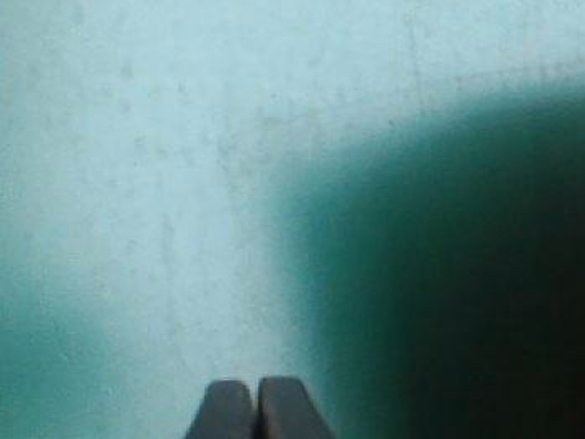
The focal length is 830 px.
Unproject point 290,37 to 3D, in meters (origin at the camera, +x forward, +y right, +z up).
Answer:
(0.260, -0.001, 0.057)

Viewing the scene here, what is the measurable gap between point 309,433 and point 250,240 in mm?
154

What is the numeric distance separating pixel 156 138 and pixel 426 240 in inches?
3.68

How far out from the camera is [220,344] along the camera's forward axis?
0.804 ft

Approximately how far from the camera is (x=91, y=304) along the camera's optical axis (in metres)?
0.233

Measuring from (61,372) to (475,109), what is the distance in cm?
15.8

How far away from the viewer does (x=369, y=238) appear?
26.5 centimetres

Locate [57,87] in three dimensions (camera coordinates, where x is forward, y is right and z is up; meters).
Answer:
(0.234, -0.067, 0.038)

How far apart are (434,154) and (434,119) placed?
0.012 m

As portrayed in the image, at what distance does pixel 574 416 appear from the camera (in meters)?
0.285

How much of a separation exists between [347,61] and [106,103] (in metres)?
0.079

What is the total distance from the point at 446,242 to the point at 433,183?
0.020 metres

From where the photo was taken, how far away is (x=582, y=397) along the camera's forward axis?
0.940 ft

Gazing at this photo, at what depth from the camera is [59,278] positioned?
0.757ft

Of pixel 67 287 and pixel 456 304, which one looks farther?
pixel 456 304

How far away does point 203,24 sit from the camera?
25.1 centimetres

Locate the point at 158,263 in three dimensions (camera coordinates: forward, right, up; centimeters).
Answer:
(24.1, -3.9, -1.3)

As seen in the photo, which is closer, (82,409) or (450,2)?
(82,409)

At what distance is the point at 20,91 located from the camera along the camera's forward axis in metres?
0.231

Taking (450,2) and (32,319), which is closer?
(32,319)

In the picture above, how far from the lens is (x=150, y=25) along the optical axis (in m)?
0.245
